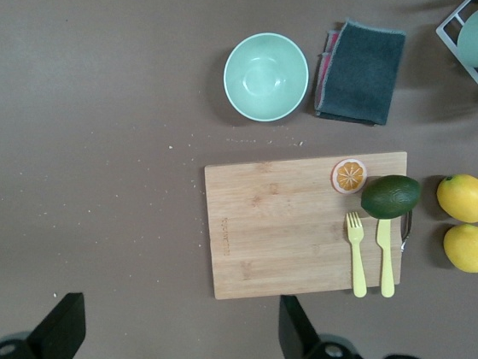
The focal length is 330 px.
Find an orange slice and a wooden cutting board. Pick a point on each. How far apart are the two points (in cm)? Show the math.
Orange slice: pixel (350, 174), depth ≈ 53.4 cm
Wooden cutting board: pixel (277, 230), depth ≈ 55.6 cm
Difference in the image plane ≈ 14.7 cm
Depth difference = 55.6 − 53.4 = 2.2 cm
Straight-line distance = √(difference in the image plane² + depth difference²) = √(14.7² + 2.2²) = 14.9 cm
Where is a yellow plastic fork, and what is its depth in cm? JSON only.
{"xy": [355, 232], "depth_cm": 54.6}
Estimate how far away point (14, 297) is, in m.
0.592
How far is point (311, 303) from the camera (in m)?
0.599
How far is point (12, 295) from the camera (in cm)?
59.1
